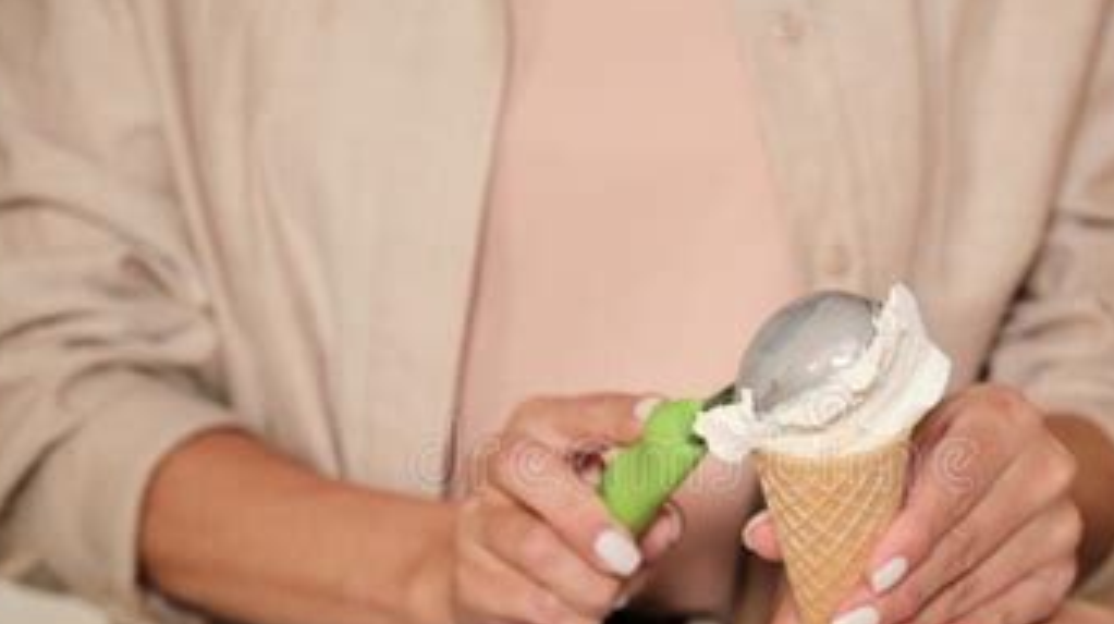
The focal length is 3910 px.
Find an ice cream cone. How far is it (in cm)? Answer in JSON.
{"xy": [834, 543], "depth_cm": 150.3}
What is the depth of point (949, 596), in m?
1.59
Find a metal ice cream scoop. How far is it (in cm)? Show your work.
Pixel: (759, 374)
Opposite edges: (602, 501), (864, 298)
Size in pixels = sqrt((864 - 602)**2 + (501 - 298)**2) = 331 px
Real size ~ 12.5 cm
Depth = focal length * real size / size in pixels = 3910 * 12.5 / 331 = 147.7 cm
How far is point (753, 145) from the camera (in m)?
1.76
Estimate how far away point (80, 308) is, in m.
1.81
